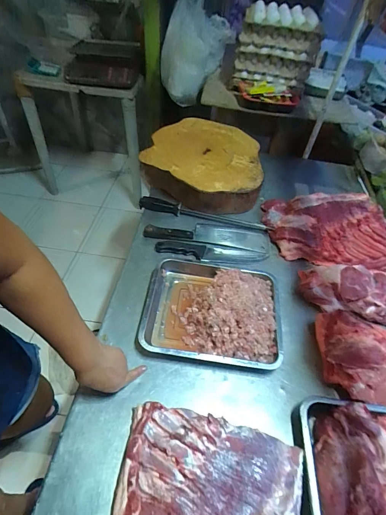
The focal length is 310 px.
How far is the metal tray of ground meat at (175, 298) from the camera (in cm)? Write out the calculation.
Edges: (143, 306), (281, 327)
Physical size: about 31.7 cm
Size in pixels = sqrt((281 - 143)^2 + (327 - 306)^2) = 140 px
Distance = focal length * physical size / size in pixels = 310 * 31.7 / 140 = 70.2 cm
